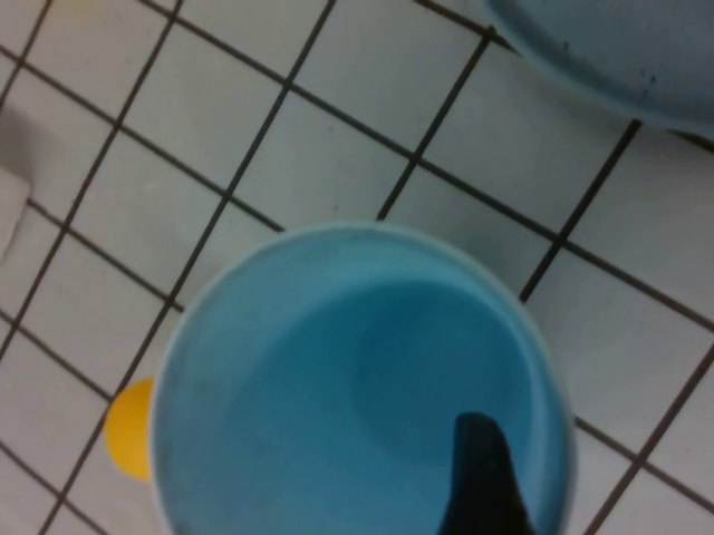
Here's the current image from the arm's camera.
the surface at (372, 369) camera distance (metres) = 0.21
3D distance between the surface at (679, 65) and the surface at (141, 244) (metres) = 0.18
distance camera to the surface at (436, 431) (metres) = 0.21
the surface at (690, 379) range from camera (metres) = 0.20
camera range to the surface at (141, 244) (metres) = 0.24
